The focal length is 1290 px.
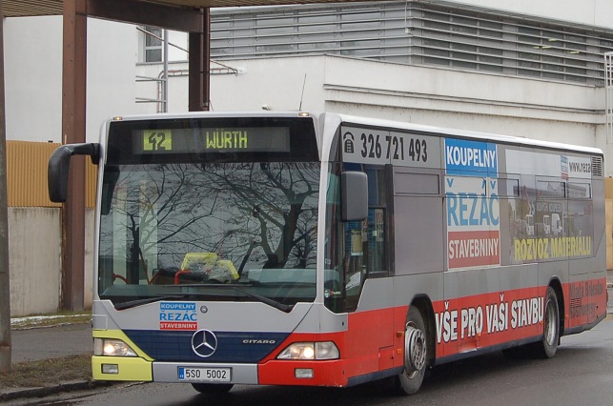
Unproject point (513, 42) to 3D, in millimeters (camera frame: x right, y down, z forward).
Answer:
(7219, -5605, 44813)

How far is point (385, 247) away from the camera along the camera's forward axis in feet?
41.3

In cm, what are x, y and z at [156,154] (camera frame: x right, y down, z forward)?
(-140, -45, 1213)

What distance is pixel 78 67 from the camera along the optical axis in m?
22.3

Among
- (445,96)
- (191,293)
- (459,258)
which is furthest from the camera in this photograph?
(445,96)

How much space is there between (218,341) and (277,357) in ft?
1.85

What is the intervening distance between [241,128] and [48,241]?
1124 cm

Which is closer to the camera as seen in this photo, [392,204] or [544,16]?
[392,204]

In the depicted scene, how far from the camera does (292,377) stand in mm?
11475

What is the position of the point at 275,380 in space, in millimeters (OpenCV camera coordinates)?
(-279, 1577, 11502)

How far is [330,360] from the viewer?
37.6 feet

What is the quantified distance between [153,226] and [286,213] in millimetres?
1261

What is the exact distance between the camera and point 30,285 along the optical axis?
865 inches

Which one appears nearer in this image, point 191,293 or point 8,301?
point 191,293

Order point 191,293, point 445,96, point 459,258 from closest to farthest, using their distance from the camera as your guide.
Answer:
1. point 191,293
2. point 459,258
3. point 445,96

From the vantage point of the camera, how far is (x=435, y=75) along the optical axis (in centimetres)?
4019

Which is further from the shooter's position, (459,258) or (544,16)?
(544,16)

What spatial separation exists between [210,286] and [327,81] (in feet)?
83.9

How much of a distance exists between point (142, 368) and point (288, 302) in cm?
151

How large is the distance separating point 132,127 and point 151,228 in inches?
40.3

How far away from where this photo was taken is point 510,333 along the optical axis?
15600 millimetres

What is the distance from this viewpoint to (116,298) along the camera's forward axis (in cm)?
1201

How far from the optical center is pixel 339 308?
38.1ft
